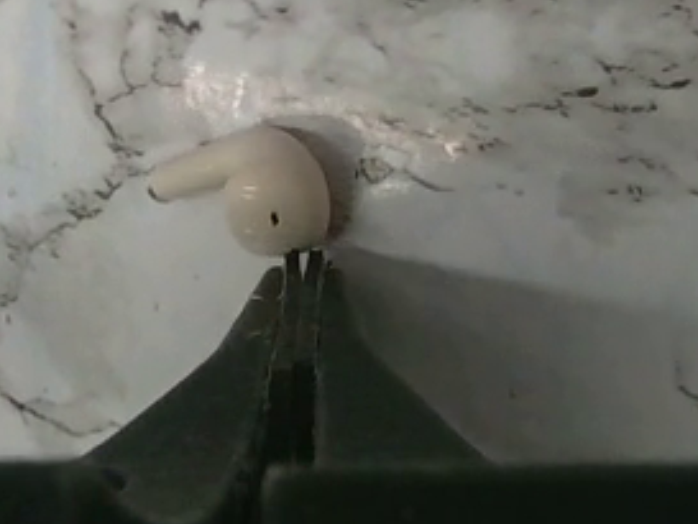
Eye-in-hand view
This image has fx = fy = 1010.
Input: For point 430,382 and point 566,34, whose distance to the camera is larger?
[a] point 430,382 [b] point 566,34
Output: [a] point 430,382
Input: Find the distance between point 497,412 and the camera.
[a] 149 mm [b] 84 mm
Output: [a] 149 mm
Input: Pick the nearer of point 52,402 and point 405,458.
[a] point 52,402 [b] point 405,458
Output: [b] point 405,458
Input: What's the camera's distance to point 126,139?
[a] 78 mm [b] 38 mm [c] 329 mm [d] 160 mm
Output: [d] 160 mm
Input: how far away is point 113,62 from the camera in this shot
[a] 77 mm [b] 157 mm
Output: [b] 157 mm
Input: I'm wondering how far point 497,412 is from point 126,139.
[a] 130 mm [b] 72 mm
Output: [b] 72 mm
